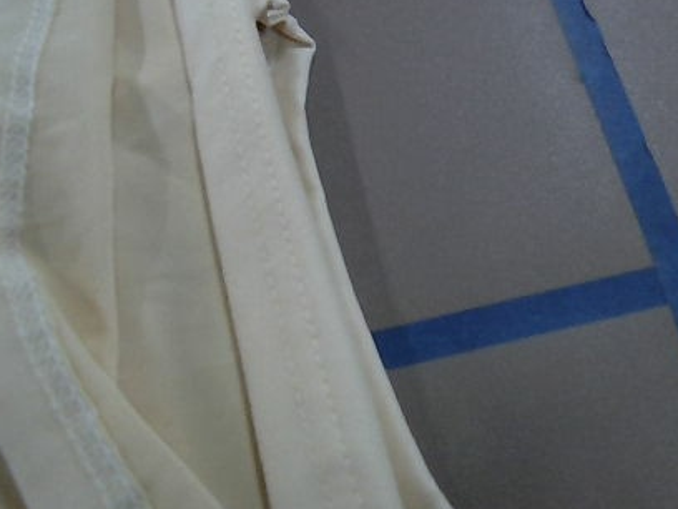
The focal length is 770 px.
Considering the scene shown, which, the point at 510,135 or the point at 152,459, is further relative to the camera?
the point at 510,135

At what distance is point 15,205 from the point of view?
0.628 feet

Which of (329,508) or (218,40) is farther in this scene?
(218,40)

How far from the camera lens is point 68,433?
170mm

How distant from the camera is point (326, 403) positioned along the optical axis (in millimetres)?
169

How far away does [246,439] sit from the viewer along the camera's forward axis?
0.181 metres

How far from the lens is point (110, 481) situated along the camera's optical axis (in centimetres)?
16.7

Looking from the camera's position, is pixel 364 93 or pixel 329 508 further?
pixel 364 93

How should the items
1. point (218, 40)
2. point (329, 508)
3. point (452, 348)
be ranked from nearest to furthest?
point (329, 508) < point (452, 348) < point (218, 40)

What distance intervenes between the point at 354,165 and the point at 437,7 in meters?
0.055

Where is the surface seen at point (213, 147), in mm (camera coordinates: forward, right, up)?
(197, -32, 27)

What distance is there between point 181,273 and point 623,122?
4.77 inches

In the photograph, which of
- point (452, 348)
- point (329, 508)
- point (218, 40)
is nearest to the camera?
point (329, 508)

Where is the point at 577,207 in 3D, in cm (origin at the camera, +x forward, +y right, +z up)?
(19.1, 6.1, 1.2)

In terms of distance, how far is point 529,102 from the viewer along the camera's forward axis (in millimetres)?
203

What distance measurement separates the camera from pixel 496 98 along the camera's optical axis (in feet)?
0.673

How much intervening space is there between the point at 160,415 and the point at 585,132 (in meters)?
0.127

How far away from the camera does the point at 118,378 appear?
0.185 m

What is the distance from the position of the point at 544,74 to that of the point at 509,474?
10.5 centimetres

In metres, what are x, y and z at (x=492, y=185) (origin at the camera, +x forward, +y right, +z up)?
(0.197, 0.040, 0.018)

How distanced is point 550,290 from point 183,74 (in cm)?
11.4

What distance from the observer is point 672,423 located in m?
0.170

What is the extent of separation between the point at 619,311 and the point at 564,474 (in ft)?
0.132
